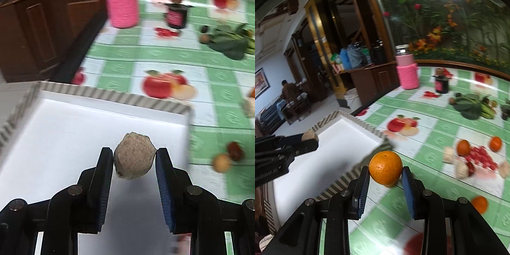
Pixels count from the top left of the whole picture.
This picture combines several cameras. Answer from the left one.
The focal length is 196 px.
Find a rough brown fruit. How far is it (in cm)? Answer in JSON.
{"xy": [134, 156], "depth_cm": 11.5}
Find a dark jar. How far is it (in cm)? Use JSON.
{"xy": [177, 15], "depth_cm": 43.6}
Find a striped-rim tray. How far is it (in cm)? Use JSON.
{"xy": [110, 95], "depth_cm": 26.1}
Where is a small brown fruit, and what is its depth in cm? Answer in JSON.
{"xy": [221, 163], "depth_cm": 20.3}
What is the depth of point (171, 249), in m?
0.155
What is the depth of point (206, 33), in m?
0.435
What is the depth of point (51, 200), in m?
0.069
